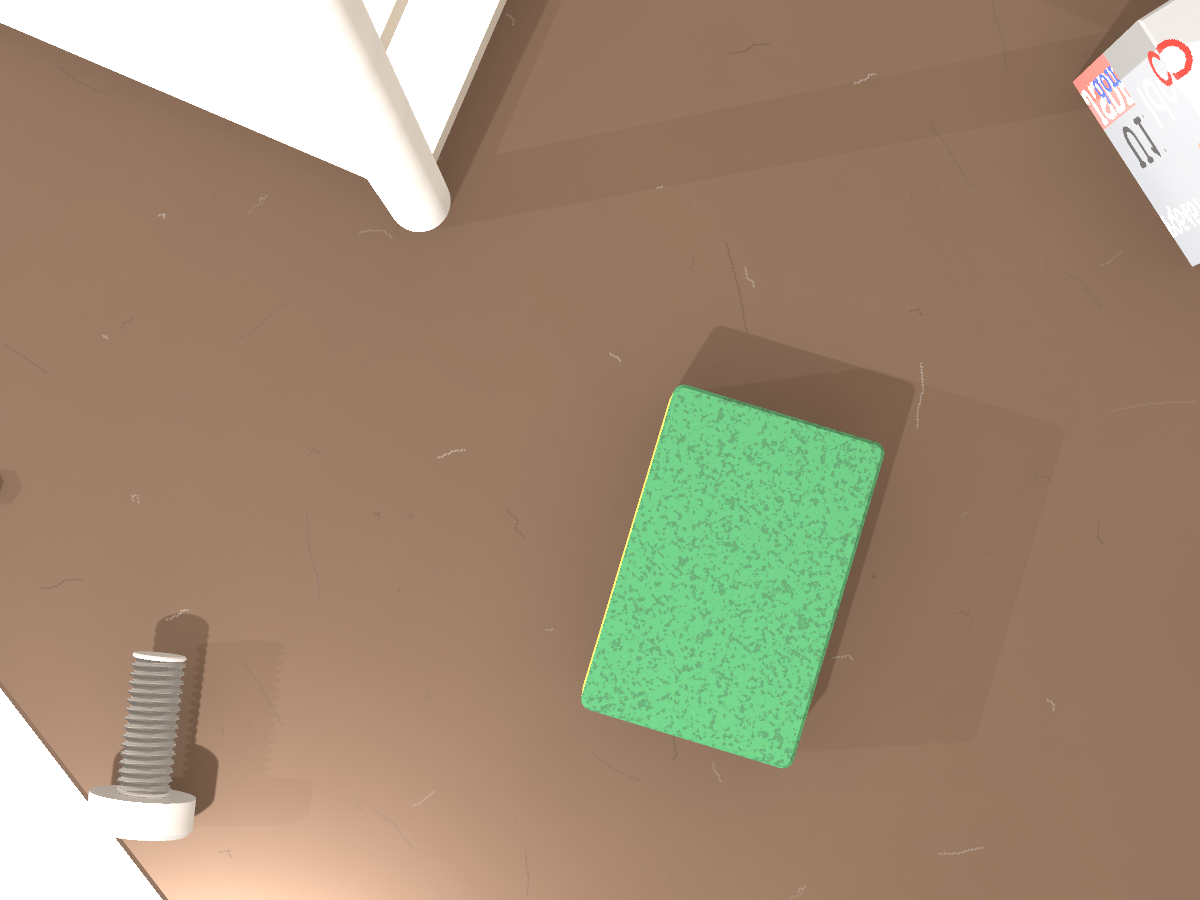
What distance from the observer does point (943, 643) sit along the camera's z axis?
0.577 meters

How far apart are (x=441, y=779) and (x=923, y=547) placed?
159 mm

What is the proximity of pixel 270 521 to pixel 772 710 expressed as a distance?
0.525ft

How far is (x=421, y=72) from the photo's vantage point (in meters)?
0.571

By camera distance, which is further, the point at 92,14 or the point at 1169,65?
the point at 92,14

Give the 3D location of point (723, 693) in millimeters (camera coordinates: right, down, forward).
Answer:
(34, 68, 540)

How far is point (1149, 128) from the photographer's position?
548 mm

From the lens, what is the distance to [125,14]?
57.2 centimetres

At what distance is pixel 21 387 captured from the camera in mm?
580

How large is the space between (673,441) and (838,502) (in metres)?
0.049

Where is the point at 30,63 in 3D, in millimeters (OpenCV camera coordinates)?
(-172, -117, 584)

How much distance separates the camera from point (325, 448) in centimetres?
57.9

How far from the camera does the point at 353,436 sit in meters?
0.580

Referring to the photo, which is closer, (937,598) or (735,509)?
(735,509)

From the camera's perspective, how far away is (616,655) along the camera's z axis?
0.540m

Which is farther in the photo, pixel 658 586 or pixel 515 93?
pixel 515 93

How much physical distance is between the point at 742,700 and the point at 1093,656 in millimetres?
114
